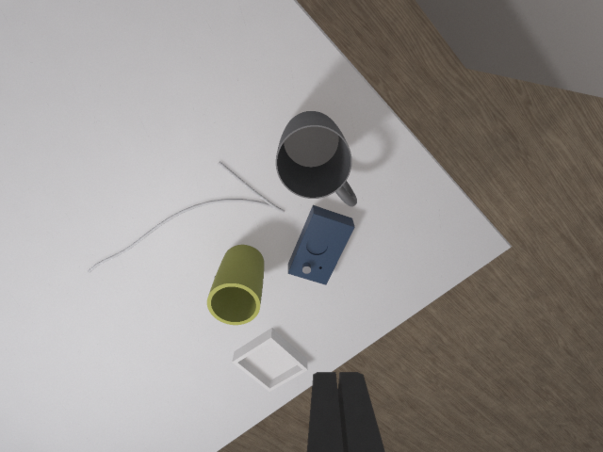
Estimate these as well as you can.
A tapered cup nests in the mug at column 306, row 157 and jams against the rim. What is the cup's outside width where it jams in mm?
approx. 69 mm
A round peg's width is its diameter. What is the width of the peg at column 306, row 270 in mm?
approx. 11 mm
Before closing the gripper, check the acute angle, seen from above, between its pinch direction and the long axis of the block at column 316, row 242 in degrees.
approx. 70 deg
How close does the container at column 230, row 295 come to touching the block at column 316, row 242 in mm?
approx. 31 mm
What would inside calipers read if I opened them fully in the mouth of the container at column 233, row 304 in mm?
approx. 51 mm
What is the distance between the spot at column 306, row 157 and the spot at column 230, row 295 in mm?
approx. 198 mm
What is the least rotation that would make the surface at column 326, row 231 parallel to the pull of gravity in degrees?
approx. 90 deg
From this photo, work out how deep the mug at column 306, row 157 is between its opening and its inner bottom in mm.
approx. 84 mm
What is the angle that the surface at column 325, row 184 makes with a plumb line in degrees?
approx. 1 deg
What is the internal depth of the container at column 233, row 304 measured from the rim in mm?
approx. 86 mm
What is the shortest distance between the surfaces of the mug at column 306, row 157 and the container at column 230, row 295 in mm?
approx. 122 mm
